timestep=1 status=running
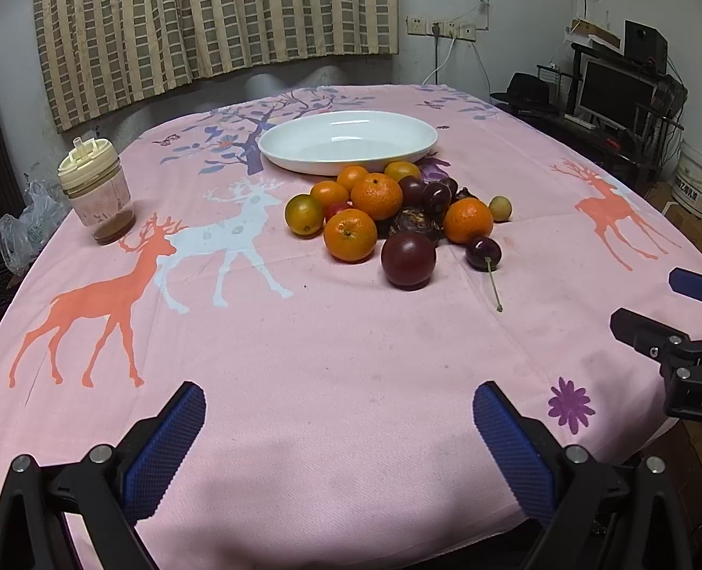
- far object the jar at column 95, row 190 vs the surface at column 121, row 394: The jar at column 95, row 190.
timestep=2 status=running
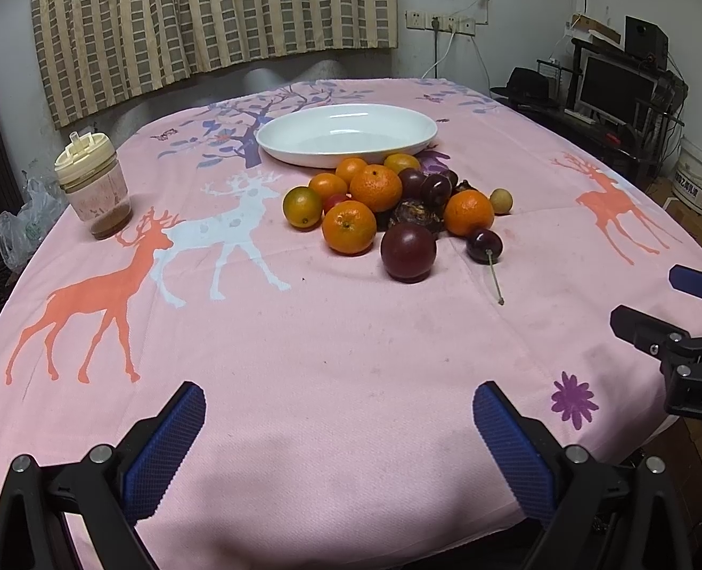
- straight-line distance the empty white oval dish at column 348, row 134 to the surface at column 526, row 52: 143 centimeters.
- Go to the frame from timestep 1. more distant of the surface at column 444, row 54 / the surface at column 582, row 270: The surface at column 444, row 54.
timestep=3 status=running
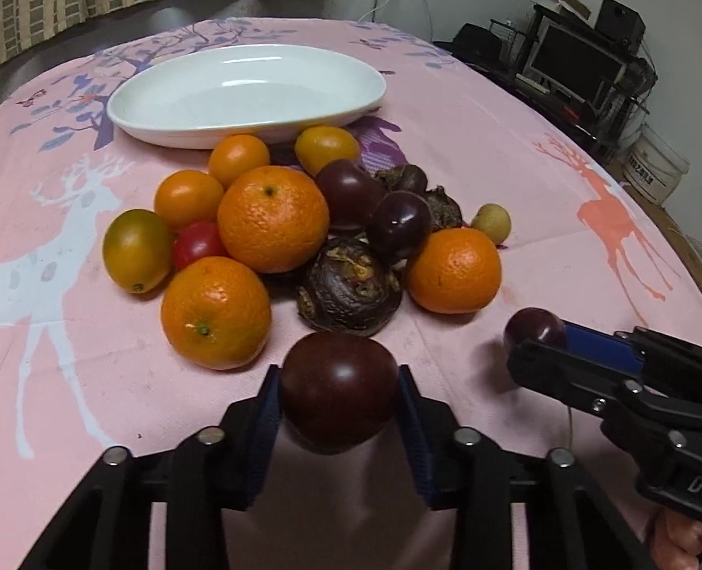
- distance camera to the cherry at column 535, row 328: 11 centimeters.
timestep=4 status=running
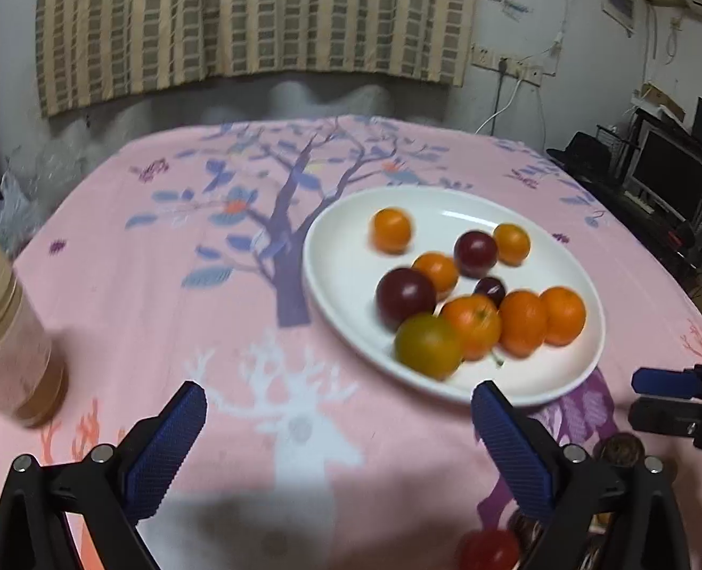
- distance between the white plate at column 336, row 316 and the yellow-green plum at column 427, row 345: 5 centimeters.
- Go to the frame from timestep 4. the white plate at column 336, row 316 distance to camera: 19 centimeters.
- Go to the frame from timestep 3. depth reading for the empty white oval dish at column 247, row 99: 26 centimeters.
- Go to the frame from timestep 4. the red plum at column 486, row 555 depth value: 10 centimeters.
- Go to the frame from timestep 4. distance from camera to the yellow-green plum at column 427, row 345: 17 centimeters.
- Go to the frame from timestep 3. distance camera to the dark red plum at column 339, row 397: 9 centimeters.
